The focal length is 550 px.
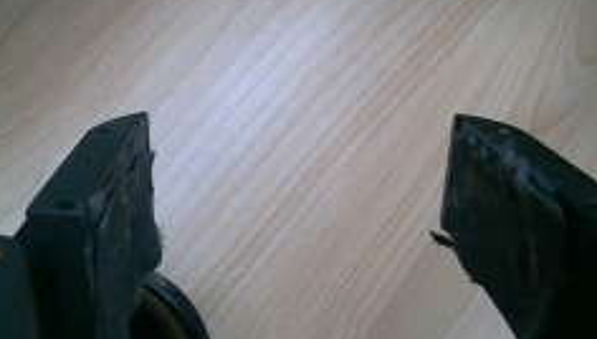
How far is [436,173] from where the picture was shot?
21.2cm

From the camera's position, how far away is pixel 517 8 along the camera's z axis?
25.0 centimetres

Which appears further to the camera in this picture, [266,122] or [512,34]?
[512,34]

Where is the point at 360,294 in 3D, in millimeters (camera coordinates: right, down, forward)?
(20, 42, 190)

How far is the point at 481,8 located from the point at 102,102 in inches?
6.57

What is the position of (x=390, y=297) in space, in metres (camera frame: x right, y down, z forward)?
(0.031, 0.043, 0.192)

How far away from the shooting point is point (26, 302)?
5.9cm

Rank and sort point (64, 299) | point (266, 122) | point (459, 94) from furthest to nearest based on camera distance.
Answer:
point (459, 94)
point (266, 122)
point (64, 299)

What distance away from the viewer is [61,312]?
72 millimetres

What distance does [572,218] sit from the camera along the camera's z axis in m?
0.076

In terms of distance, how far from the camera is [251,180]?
0.195 meters

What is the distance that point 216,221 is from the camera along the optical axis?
0.615 feet

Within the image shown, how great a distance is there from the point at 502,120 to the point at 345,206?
0.254ft

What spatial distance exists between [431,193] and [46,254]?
16.1 centimetres

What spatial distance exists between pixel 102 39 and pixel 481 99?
0.500 feet

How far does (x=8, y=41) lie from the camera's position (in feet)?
0.634

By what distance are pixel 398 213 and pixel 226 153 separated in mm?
66

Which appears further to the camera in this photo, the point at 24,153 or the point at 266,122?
the point at 266,122

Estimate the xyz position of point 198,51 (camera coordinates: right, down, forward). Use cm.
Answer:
(-3.9, -4.6, 20.9)

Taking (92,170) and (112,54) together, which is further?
(112,54)

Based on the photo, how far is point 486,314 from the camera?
197 mm

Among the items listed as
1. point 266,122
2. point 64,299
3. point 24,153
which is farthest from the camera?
point 266,122

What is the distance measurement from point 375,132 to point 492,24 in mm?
80
